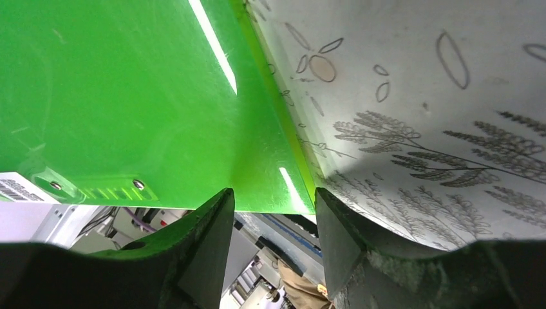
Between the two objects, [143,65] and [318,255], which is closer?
[143,65]

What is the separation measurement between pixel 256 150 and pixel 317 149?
27mm

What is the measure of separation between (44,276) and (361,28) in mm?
70

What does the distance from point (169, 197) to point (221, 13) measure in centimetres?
13.3

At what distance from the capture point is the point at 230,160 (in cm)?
13.4

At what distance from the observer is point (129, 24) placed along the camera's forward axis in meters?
0.091

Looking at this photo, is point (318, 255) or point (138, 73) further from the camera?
point (318, 255)

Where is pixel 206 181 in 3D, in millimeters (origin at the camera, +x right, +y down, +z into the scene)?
(-39, 13, 155)

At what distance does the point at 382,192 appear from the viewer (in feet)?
0.371

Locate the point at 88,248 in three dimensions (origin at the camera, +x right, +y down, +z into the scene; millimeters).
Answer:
(-543, 264, 800)

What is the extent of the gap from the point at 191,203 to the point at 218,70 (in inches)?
4.41

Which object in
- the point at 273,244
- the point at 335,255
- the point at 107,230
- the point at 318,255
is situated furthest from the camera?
the point at 107,230

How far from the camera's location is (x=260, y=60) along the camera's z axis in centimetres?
9.2

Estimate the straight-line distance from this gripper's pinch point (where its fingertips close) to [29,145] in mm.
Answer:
171

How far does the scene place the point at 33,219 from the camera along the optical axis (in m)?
0.480

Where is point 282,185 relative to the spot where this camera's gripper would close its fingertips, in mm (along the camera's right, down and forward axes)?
(4, -5, -12)

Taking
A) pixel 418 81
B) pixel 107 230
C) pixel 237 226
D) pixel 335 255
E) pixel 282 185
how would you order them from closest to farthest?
1. pixel 418 81
2. pixel 335 255
3. pixel 282 185
4. pixel 107 230
5. pixel 237 226

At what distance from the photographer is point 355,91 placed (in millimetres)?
79

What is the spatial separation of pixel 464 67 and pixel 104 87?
129 mm

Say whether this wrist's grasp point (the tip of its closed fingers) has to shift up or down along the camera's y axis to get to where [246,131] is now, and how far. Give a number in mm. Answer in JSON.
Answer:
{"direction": "up", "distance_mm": 30}

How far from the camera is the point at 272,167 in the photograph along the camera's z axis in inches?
5.13

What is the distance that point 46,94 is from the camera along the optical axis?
13.7 cm

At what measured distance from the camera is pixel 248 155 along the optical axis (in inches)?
5.05

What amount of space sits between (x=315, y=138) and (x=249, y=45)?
47 mm

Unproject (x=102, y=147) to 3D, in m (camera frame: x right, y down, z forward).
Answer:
(-0.099, -0.006, 0.157)

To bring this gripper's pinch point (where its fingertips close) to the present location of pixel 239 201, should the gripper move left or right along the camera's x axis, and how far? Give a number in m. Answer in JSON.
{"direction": "left", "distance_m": 0.020}

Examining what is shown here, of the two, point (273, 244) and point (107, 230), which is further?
point (107, 230)
